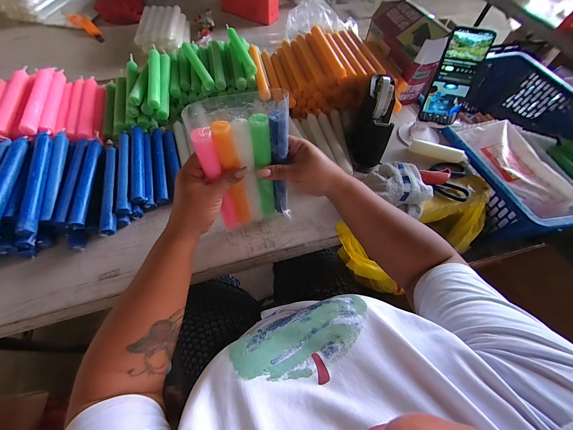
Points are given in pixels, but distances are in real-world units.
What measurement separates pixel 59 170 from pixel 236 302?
422 mm

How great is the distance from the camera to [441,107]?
19.82 inches

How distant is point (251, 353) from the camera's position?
0.254 m

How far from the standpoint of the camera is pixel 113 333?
0.880ft

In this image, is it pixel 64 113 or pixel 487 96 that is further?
pixel 487 96

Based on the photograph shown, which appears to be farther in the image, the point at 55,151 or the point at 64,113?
the point at 64,113

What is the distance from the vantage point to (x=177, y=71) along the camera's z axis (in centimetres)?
60.3

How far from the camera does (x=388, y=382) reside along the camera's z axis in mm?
199

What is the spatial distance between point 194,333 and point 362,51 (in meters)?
0.757

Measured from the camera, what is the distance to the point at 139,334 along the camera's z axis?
0.888ft

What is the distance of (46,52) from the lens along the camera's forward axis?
727mm

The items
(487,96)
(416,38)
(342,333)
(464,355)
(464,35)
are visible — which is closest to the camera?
(464,355)

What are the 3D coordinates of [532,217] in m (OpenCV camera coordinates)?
(0.452, 0.004, 0.449)

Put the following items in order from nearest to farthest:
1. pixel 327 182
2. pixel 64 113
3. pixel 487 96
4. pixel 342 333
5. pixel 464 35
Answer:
pixel 342 333
pixel 327 182
pixel 464 35
pixel 64 113
pixel 487 96

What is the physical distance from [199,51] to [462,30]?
60.5cm

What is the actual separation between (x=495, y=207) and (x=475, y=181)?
6.8cm

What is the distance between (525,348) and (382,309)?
0.380ft

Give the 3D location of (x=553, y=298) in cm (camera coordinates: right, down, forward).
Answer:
(86.4, 27.2, 79.1)

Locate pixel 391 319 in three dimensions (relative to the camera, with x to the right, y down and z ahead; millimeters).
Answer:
(111, 110, 258)

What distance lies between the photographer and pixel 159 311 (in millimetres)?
284

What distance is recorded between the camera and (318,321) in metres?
0.273

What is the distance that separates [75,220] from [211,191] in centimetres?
27.2

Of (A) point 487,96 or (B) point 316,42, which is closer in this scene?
(B) point 316,42
